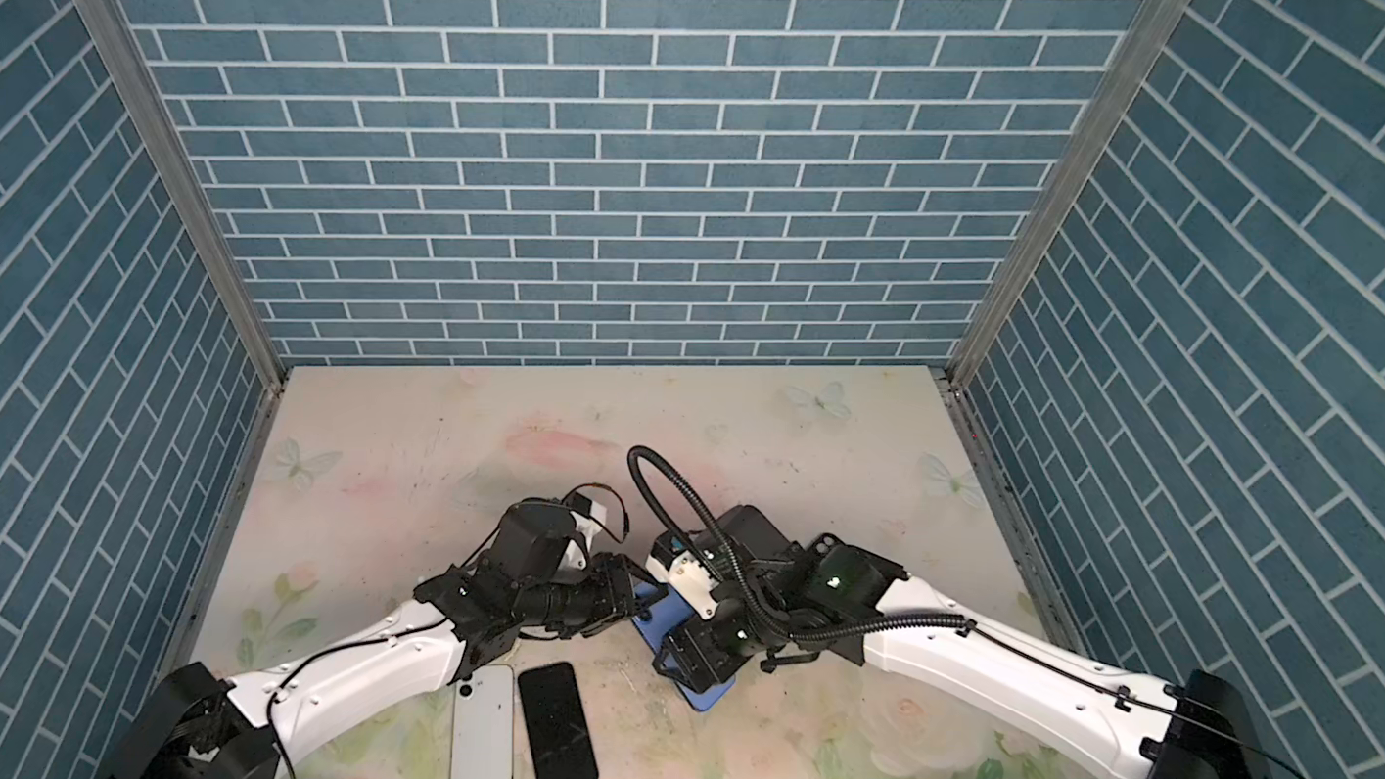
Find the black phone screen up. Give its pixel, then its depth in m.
(551, 699), 0.893 m
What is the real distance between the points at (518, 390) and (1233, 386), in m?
0.94
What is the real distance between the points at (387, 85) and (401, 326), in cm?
39.9
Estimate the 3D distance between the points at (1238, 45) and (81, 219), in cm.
125.1
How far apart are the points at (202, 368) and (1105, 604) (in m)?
1.29
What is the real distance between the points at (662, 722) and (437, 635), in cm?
40.4
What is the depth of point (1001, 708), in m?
0.49
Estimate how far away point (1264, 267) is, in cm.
71.1
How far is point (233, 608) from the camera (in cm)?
96.0
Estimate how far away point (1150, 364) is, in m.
0.85
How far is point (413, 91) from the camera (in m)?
0.90
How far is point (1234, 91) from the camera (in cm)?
75.5
